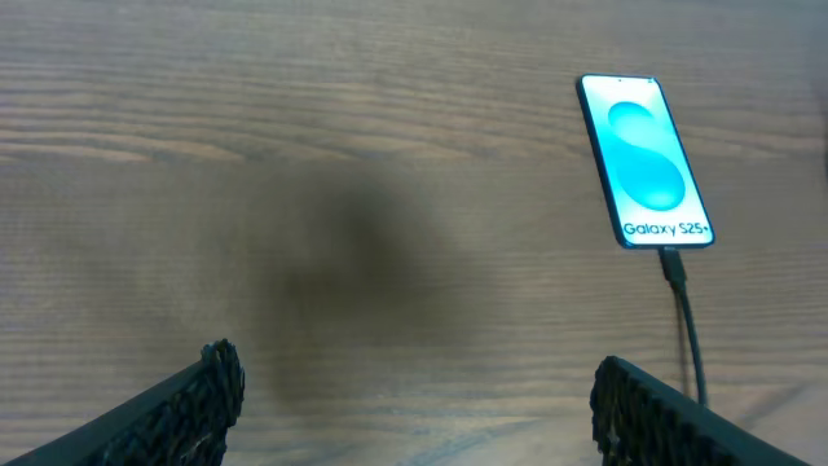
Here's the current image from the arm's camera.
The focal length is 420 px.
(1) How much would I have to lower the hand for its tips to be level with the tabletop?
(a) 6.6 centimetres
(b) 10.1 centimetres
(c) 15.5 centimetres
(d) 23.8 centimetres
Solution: (c) 15.5 centimetres
